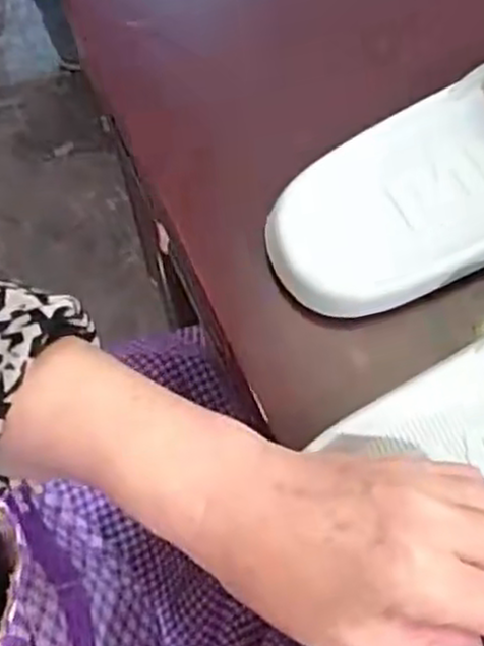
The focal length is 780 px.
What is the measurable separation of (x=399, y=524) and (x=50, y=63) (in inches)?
49.45

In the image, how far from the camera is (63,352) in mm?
333

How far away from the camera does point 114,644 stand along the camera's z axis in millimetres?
465

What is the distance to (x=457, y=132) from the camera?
1.325ft

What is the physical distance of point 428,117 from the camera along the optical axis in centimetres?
40.9

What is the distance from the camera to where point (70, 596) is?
44.2 centimetres

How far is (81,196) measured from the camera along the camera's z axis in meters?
1.330

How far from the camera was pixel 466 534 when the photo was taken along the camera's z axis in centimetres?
28.6

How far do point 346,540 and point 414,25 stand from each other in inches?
30.03

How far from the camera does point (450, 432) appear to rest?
35.7cm

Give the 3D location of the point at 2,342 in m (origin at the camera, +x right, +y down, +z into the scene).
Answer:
(-0.094, 0.007, 0.320)

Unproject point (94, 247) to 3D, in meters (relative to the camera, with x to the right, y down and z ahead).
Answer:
(-0.241, -0.127, 1.314)

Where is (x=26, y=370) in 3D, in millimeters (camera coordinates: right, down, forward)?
(-84, 18, 317)

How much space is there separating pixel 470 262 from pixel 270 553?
182 mm

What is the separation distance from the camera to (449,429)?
35.7cm
